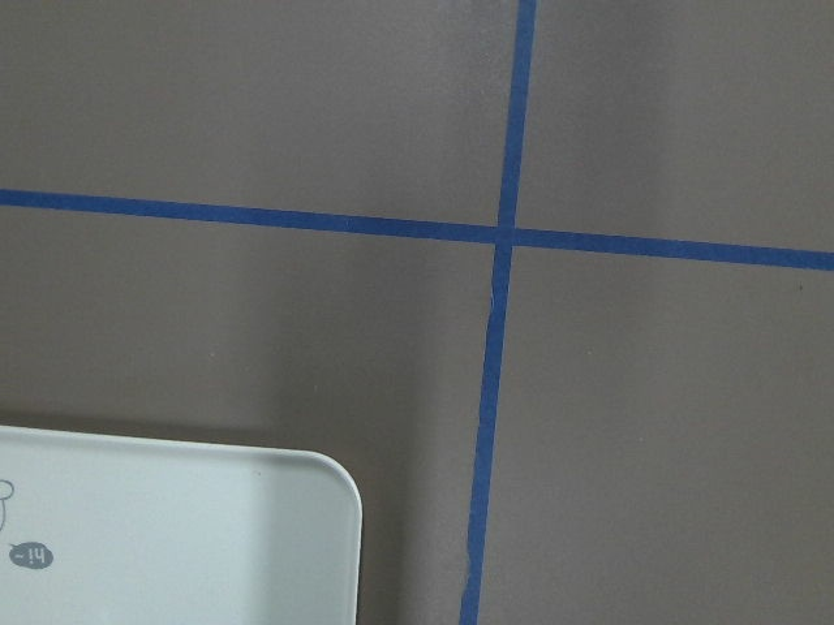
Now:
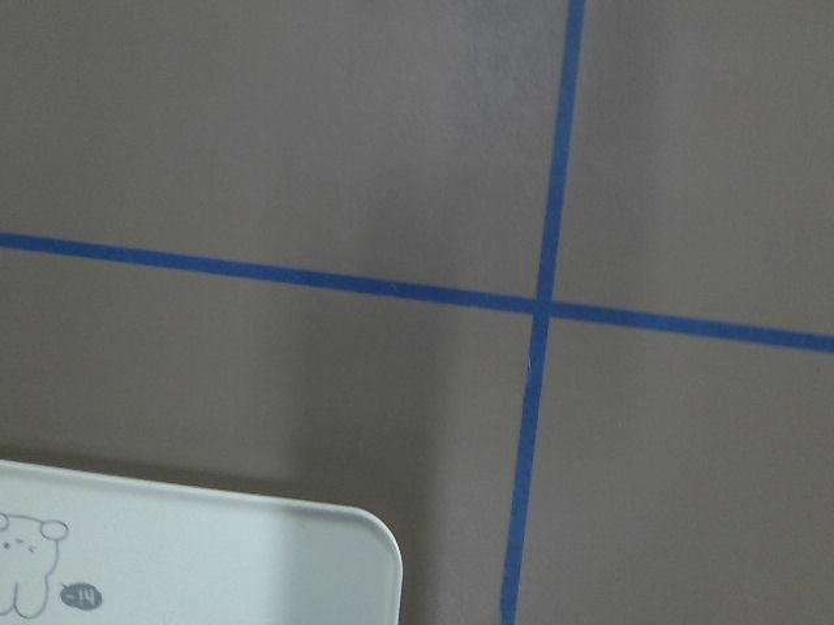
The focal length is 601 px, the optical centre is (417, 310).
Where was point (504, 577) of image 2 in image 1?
[472, 519]
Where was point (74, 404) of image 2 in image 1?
[17, 356]
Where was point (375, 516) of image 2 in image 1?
[335, 460]
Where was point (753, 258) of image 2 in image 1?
[726, 175]
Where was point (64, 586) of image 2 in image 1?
[13, 546]
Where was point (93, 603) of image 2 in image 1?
[43, 562]
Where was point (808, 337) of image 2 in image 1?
[785, 257]
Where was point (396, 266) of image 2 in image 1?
[350, 198]
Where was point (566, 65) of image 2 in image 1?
out of view
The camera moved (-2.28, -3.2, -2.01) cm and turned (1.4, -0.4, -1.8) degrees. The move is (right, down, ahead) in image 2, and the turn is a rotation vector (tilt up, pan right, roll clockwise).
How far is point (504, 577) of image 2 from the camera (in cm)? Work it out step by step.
Same point in image 1: (472, 519)
Lens distortion: small
Corrected for the turn = (472, 519) rotated by (-1.4, 0.4, 1.8) degrees = (470, 537)
Shift in y = 537 − 577 = -40 px
Pixels from centre = 537 − 310 = 227 px
Depth = (focal length × move down − pixels from centre × move ahead) / shift = (601 × (-3.2) − 227 × (-2.01)) / (-40) = (-1923.2 − (-456.27)) / (-40) = -1466.93 / (-40) = 36.7 cm
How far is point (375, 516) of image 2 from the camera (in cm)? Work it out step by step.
Same point in image 1: (335, 460)
Lens distortion: small
Corrected for the turn = (335, 460) rotated by (-1.4, 0.4, 1.8) degrees = (334, 473)
Shift in y = 473 − 516 = -43 px
Pixels from centre = 473 − 310 = 163 px
Depth = (focal length × move down − pixels from centre × move ahead) / shift = (601 × (-3.2) − 163 × (-2.01)) / (-43) = (-1923.2 − (-327.63)) / (-43) = -1595.57 / (-43) = 37.1 cm
